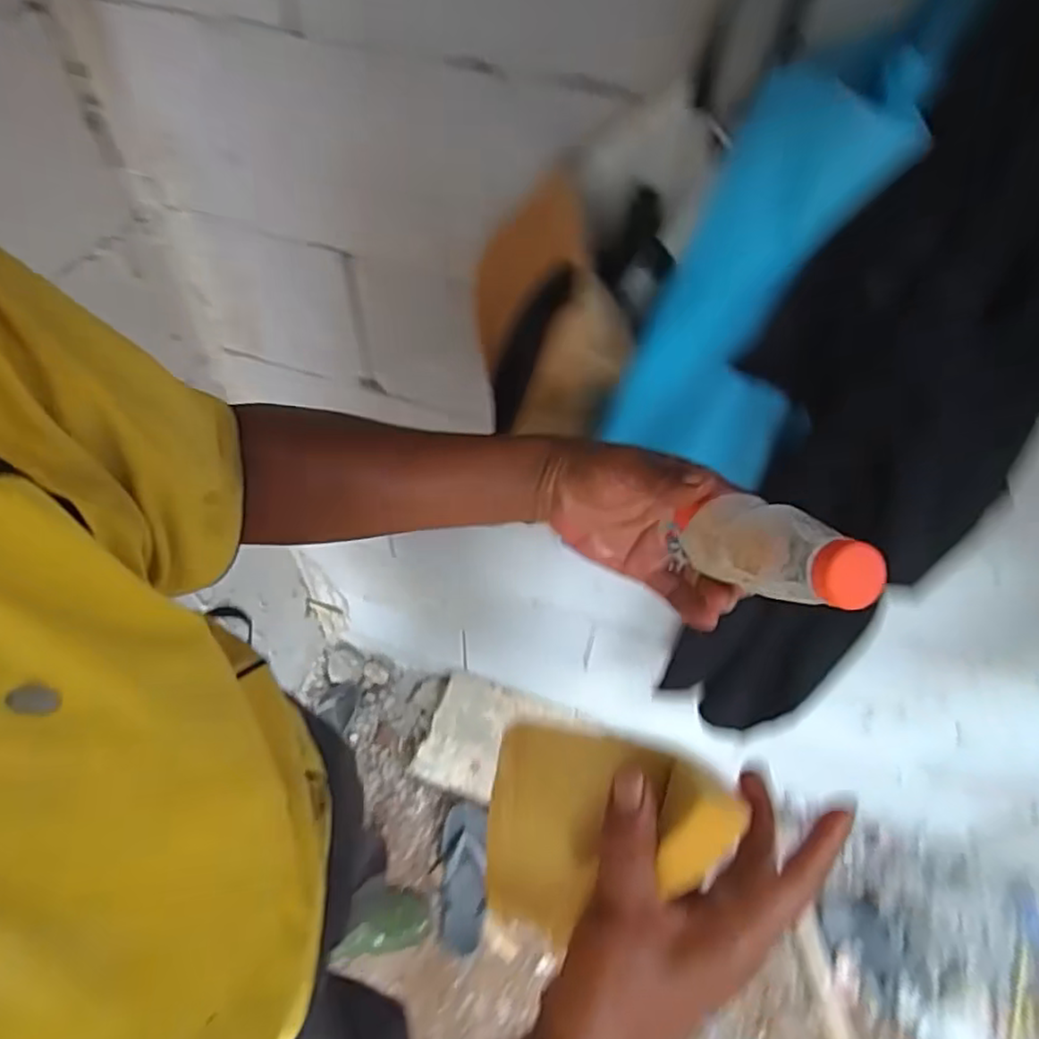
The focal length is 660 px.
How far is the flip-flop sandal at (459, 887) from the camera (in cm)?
125.4
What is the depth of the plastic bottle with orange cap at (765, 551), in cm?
30.5
